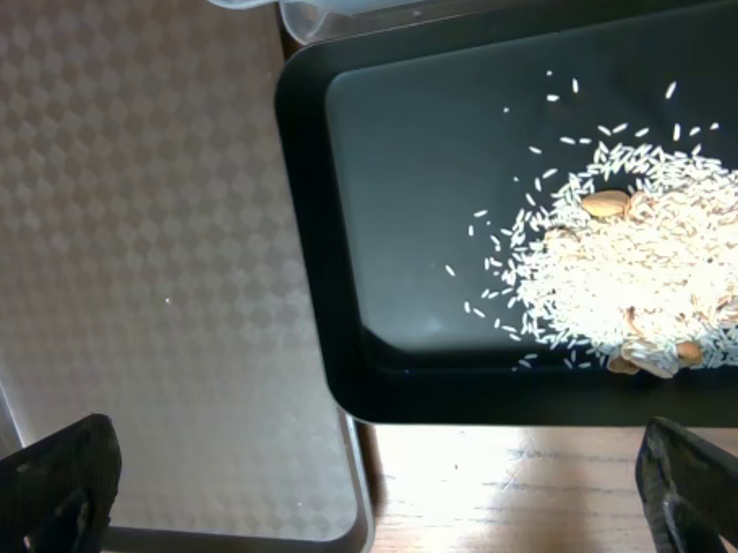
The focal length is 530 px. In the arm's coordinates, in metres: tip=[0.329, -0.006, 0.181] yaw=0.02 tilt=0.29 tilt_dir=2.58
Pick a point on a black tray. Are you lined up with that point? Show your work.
Black tray: at (403, 140)
Where the gripper would land: (462, 242)
Gap right in the picture: about -0.032 m
Gap up in the picture: about 0.051 m
Picture right, in the arm's axes = (cos(yaw), sin(yaw)) = (cos(0.02), sin(0.02)) = (1.000, 0.020)
Picture up, in the arm's axes = (-sin(yaw), cos(yaw)) = (-0.020, 1.000)
Move = gap right * picture right + gap up * picture up = -0.032 * (1.000, 0.020) + 0.051 * (-0.020, 1.000) = (-0.033, 0.050) m
Goal = tip + move = (0.329, -0.006) + (-0.033, 0.050) = (0.296, 0.044) m
Distance to move = sqrt((-0.033)^2 + 0.050^2) = 0.060 m
Lined up (within 0.02 m)? 0.060 >= 0.02, so no
